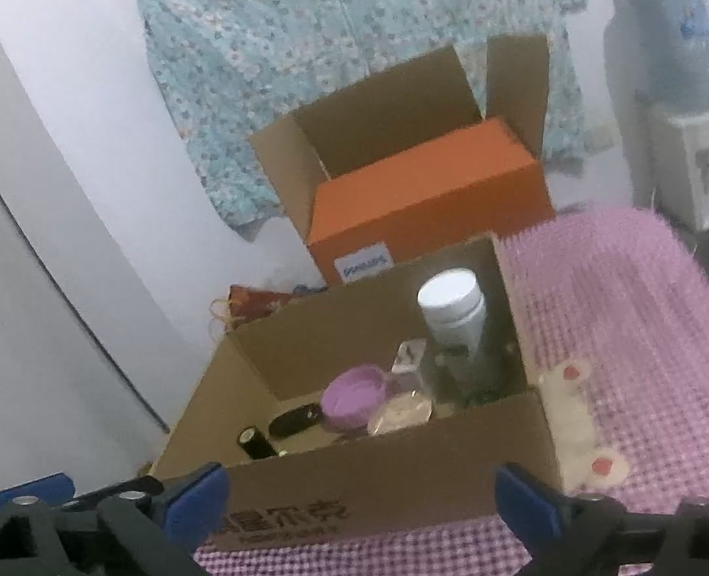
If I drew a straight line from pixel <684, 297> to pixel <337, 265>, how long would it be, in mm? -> They're about 593 mm apart.
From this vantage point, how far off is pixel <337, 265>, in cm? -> That's 88.2 cm.
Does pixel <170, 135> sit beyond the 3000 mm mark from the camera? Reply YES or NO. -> NO
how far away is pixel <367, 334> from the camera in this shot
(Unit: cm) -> The depth is 51.2 cm.
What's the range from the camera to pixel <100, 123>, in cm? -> I'd say 117.0 cm.
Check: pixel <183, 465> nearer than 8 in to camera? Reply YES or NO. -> NO
